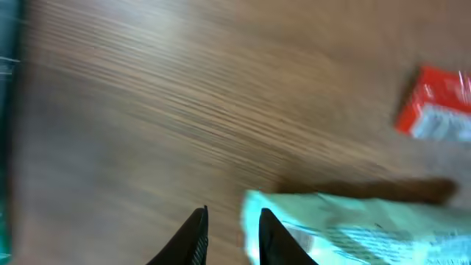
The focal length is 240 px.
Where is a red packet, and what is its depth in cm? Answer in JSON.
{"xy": [436, 113], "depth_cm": 12.5}
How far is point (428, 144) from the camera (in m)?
0.130
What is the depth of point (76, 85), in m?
0.170
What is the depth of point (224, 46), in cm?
14.1
